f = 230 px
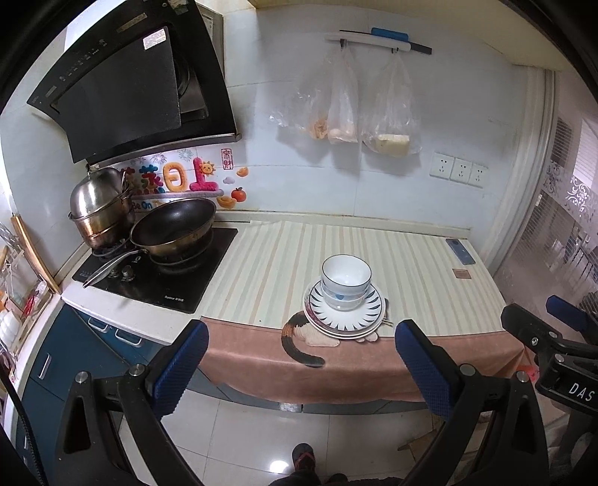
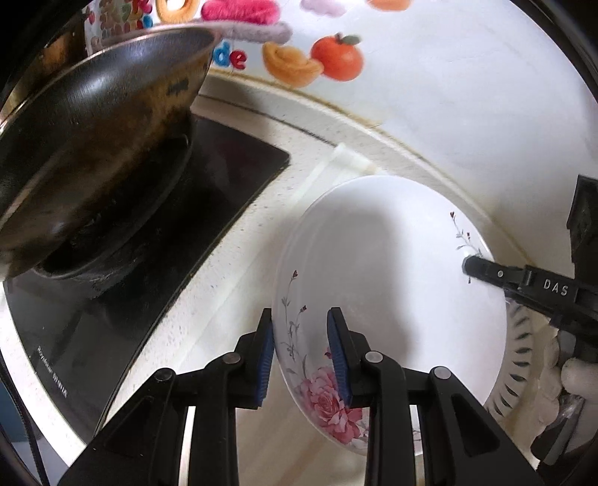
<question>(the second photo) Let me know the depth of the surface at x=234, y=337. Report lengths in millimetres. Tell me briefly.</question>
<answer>About 164 mm from the camera.</answer>
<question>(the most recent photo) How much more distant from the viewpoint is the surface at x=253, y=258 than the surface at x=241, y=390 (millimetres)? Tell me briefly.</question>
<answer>Roughly 128 mm.</answer>
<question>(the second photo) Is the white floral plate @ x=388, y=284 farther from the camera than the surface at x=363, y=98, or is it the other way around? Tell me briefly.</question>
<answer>The surface at x=363, y=98 is farther.</answer>
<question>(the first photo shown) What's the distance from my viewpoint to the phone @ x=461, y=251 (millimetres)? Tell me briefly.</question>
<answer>About 746 mm.</answer>
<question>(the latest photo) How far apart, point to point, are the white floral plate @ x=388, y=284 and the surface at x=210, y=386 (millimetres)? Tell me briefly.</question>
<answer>Around 154 mm, point to point.</answer>
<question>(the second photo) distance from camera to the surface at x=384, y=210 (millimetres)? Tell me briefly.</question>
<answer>Approximately 184 mm.</answer>
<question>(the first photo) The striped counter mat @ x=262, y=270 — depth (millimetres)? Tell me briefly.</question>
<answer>The striped counter mat @ x=262, y=270 sits about 685 mm away.</answer>
